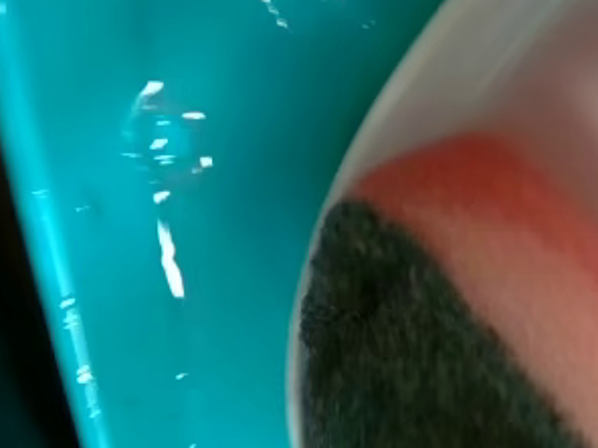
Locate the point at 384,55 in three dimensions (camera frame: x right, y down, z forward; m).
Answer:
(0.011, -0.022, 0.086)

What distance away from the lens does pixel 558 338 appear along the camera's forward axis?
77 millimetres

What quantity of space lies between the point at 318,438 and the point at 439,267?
26 millimetres

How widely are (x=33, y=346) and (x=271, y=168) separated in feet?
0.25

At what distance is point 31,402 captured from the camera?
152mm

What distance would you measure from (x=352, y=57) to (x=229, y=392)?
69 mm

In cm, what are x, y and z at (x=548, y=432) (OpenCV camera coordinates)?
(3.0, 2.5, 7.5)

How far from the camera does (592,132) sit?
0.08m

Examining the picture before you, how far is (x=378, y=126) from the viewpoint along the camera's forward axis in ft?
0.29

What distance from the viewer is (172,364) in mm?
127

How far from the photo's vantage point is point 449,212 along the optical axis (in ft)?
0.26

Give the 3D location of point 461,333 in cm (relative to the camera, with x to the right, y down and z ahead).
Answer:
(1.9, 1.3, 7.6)

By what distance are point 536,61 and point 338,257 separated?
3.4 cm

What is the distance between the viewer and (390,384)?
7.6cm

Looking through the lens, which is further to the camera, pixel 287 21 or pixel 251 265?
pixel 251 265

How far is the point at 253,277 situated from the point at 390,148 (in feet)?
0.12

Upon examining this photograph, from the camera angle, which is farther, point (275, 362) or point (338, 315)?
point (275, 362)

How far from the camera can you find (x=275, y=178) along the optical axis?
10.1 cm

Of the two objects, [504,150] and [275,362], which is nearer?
[504,150]

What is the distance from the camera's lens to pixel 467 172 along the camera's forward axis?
8.2 cm

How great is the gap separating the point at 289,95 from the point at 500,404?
5.0 centimetres
